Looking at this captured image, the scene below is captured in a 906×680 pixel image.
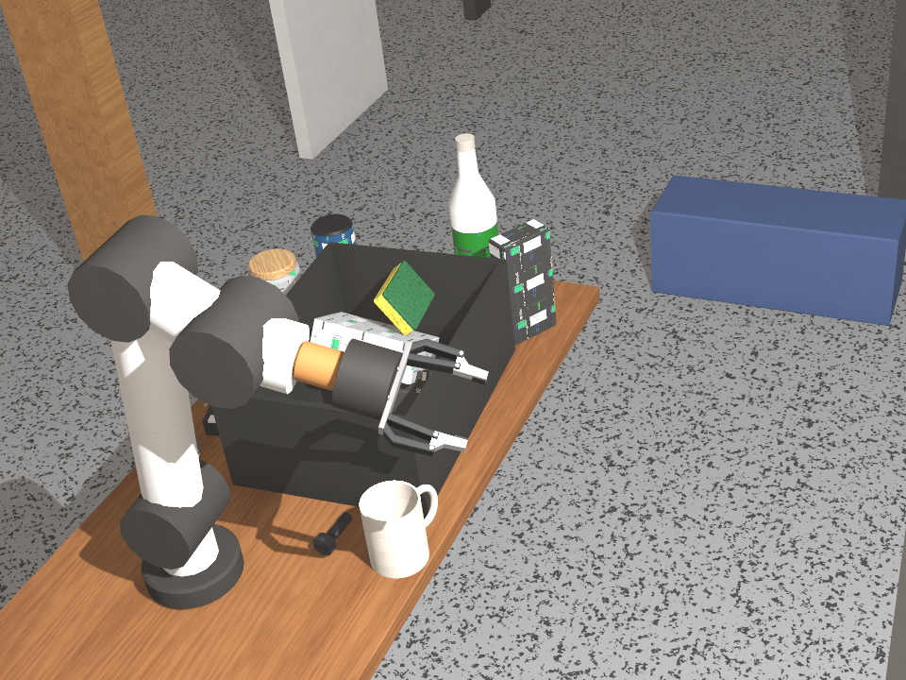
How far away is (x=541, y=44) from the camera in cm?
466.2

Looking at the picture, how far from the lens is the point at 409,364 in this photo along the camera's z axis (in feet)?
4.438

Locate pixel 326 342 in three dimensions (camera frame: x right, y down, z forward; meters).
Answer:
(-0.185, 0.003, 1.836)

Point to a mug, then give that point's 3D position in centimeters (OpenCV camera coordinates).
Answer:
(399, 536), at (-6.7, 24.8, 159.1)

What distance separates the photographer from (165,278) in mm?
1348

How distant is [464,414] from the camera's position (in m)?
1.821

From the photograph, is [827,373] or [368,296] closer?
[368,296]

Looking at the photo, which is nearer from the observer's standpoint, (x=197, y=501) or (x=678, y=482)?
(x=197, y=501)

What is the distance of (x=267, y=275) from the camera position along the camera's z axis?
6.637 feet

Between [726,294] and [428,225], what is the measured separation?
0.929 metres

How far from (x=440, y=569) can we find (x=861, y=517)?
0.842m

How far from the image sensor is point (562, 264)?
339.5 cm

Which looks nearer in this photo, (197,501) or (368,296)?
(197,501)

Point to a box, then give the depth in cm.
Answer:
[528,278], 197.7 cm

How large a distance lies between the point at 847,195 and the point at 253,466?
185.9cm

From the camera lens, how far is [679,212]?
3.083 meters

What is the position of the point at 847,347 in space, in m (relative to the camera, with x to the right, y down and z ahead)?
(0.925, 0.017, 2.964)

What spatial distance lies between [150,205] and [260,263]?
56.70 inches

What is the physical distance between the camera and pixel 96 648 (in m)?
1.588
